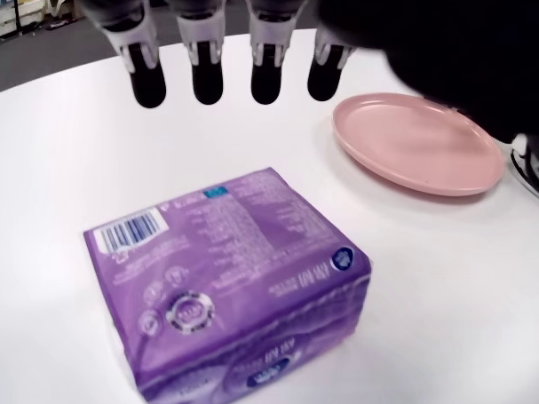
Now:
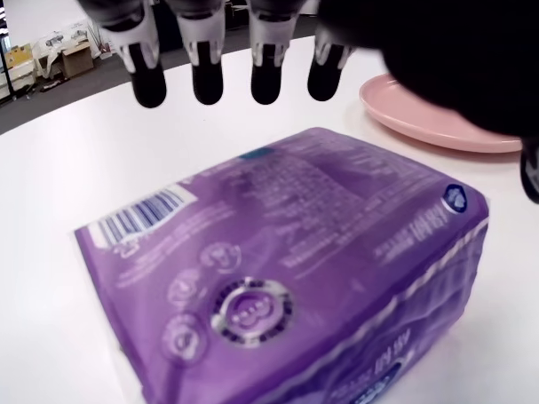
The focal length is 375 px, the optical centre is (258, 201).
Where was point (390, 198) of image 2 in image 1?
[293, 252]
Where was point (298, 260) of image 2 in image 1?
[223, 284]
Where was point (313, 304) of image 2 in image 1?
[223, 315]
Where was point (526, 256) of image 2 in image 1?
[431, 294]
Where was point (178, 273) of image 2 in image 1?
[151, 283]
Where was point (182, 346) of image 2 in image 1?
[148, 328]
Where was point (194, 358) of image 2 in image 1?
[154, 335]
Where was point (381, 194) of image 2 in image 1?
[287, 248]
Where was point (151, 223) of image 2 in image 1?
[137, 240]
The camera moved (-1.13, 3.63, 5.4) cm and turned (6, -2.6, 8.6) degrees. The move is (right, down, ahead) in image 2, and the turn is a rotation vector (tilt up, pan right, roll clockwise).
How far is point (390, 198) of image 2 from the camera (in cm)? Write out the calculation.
In image 1: (293, 252)
Lens distortion: too large to triangulate
Estimated depth ≈ 10.3 cm
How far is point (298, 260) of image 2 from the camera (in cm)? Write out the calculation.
In image 1: (223, 284)
Lens distortion: small
Without the rotation = (223, 284) rotated by (-6, 2.6, -8.6) degrees = (255, 329)
Disparity in y = 329 − 260 = 69 px
Pixels from centre = 329 − 201 = 128 px
Depth = (focal length × move down − pixels from centre × move ahead) ÷ disparity = (375 × 3.63 − 128 × 5.4) ÷ 69 = (1361.25 − 691.2) ÷ 69 = 670.05 ÷ 69 = 9.7 cm
